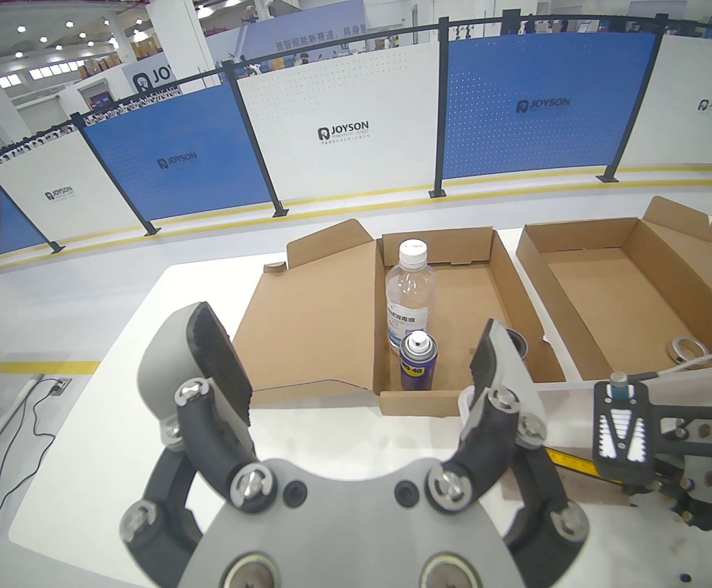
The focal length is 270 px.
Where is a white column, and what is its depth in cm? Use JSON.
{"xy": [124, 49], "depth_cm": 203.6}
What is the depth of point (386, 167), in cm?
226.2
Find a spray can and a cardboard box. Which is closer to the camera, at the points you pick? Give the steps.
Spray can: pixel (419, 348), depth: about 29.6 cm
Cardboard box: pixel (310, 336), depth: about 41.5 cm
Compare the depths: 29.6 < 41.5
Closer to the camera: spray can
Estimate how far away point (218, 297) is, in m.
0.573
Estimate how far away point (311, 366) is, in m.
0.375
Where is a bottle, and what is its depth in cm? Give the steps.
Location: (411, 280)
Opposite edges: (386, 295), (434, 295)
Apparent size = 434 - 386 = 48 px
True size: about 5.7 cm
Depth = focal length * true size / apparent size = 270 * 5.7 / 48 = 32.1 cm
